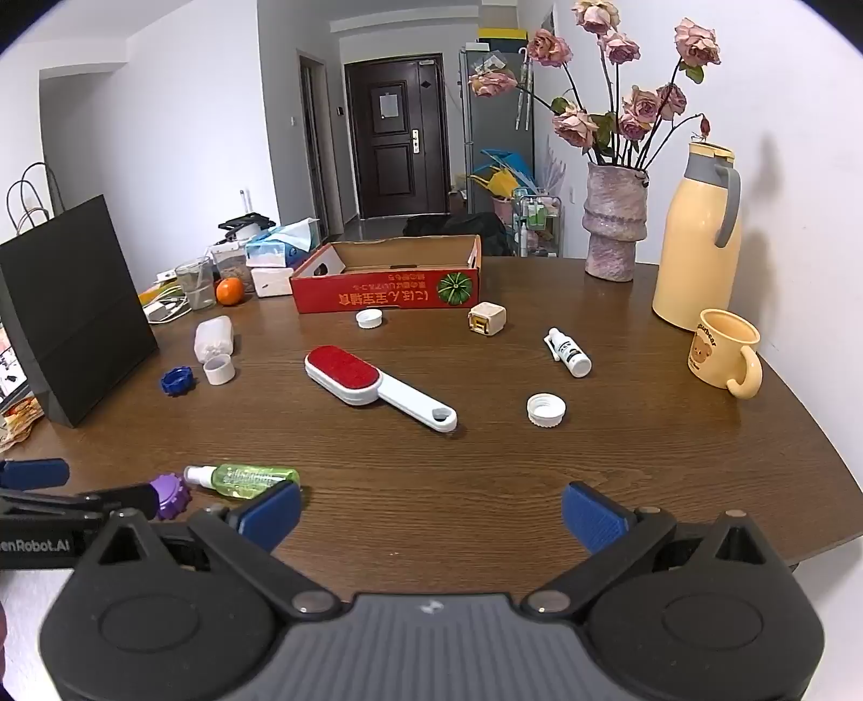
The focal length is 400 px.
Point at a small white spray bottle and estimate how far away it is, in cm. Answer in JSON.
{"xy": [564, 349], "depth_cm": 49.5}
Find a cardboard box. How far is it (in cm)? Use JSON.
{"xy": [426, 271], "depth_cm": 62.5}
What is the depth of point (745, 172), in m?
0.52
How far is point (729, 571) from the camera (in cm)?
5.3
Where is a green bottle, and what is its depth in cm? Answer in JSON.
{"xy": [232, 480], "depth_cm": 33.6}
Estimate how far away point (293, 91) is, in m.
2.63
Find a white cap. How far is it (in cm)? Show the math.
Position in the image: (546, 410)
Opposite edges: (527, 410), (565, 410)
Apparent size = 565 − 527 = 38 px
Real size ≈ 4.1 cm
Distance from the camera = focal length × real size / apparent size = 400 × 4.1 / 38 = 43.2 cm
